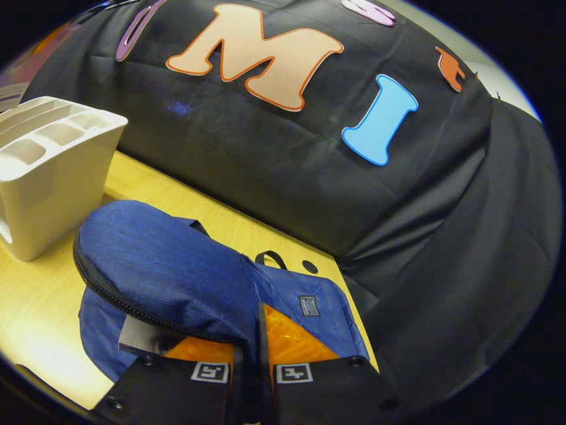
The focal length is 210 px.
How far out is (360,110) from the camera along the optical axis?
1.496 ft

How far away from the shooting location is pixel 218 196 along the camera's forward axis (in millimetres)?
551

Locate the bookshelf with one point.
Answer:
(44, 174)

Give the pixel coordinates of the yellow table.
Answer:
[28,297]

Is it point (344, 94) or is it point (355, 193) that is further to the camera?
point (355, 193)

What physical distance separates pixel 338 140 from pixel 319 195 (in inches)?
7.02

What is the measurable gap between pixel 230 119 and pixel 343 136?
0.288 meters

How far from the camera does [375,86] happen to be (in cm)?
42.1

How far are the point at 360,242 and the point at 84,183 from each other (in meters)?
0.720

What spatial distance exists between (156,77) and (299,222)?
0.628m

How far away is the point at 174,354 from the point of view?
0.212 ft

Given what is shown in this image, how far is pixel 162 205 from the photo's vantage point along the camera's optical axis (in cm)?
39.5

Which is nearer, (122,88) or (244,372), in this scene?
(244,372)

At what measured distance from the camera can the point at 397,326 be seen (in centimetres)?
64.0

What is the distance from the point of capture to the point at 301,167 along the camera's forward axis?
524 mm

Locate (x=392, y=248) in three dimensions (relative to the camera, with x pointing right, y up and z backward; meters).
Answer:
(0.396, -0.138, -0.656)

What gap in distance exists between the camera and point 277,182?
54.1 centimetres

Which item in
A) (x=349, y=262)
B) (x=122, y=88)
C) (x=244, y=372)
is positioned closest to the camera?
(x=244, y=372)

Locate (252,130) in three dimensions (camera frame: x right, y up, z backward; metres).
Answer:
(-0.070, 0.231, -0.470)
